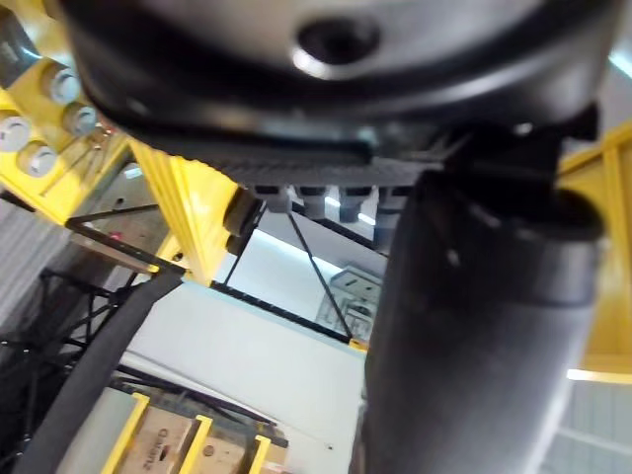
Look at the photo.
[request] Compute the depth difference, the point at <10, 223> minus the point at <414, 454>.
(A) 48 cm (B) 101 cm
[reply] (B)
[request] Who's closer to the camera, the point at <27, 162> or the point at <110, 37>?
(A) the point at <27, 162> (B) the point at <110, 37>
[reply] (B)
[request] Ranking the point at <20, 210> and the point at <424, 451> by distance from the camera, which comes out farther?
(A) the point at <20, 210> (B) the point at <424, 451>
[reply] (A)
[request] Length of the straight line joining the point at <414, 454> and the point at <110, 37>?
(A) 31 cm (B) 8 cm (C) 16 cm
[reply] (B)
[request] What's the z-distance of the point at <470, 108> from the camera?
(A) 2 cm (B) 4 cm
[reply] (B)
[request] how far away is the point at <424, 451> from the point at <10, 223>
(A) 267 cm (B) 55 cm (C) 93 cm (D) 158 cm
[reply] (D)
